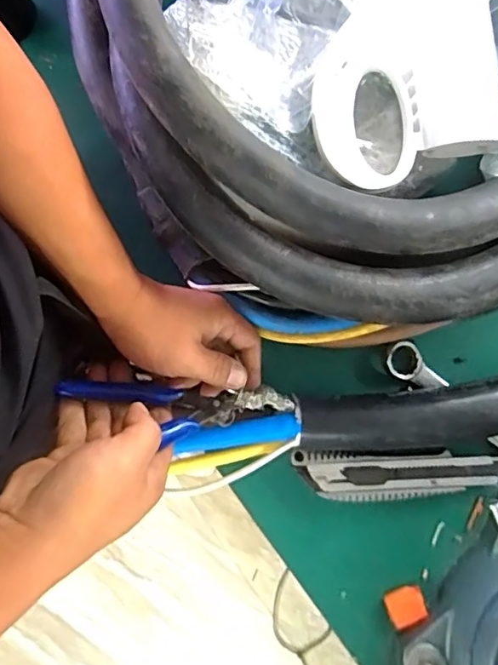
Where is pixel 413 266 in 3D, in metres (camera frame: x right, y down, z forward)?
(0.118, -0.054, 0.390)

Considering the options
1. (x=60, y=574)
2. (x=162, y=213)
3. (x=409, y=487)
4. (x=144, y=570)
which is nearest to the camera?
(x=60, y=574)

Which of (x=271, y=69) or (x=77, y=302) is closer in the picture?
(x=77, y=302)

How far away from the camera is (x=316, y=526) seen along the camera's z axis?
472mm

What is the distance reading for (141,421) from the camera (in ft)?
1.14

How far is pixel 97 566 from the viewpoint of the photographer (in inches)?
52.13

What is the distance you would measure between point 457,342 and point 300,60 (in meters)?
0.28

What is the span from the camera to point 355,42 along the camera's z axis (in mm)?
394

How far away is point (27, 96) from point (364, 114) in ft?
0.93

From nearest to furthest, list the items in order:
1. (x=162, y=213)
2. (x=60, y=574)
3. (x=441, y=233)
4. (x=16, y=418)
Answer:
(x=60, y=574) < (x=16, y=418) < (x=441, y=233) < (x=162, y=213)

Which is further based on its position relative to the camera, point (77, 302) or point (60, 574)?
point (77, 302)

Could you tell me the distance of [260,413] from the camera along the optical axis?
1.397ft

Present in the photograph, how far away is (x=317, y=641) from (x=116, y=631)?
0.44m

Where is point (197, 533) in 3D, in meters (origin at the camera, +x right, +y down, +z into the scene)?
(-0.133, 0.421, 1.344)

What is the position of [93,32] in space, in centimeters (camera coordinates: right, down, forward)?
(-12.7, -24.3, 35.9)

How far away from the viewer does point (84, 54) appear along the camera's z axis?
0.37 meters

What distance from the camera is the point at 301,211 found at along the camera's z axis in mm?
341

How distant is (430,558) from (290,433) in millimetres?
149

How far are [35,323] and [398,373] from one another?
29.0 centimetres

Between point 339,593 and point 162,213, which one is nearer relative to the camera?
point 162,213

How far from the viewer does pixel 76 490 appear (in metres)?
0.31

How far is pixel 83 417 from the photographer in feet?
1.28

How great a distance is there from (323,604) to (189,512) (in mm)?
913
